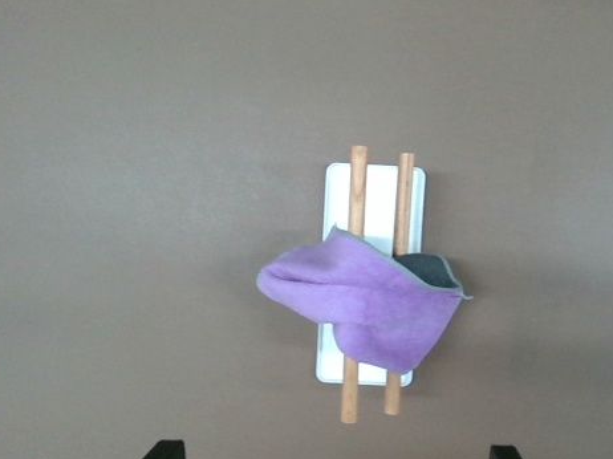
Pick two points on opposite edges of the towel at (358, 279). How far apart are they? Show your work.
Real span ≈ 14.4 cm
Endpoints: (312, 245), (438, 339)
Span in the image = sqrt((438 - 312)^2 + (339 - 245)^2) = 157 px
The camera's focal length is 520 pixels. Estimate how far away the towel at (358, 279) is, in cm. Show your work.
Distance = focal length * real span / span in the image = 520 * 14.4 / 157 = 47.7 cm
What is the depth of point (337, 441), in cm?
58.6
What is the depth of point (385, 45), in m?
0.549
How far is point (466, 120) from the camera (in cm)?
55.6
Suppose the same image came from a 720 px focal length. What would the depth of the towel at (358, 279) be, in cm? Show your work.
Distance = focal length * real span / span in the image = 720 * 14.4 / 157 = 66.0 cm
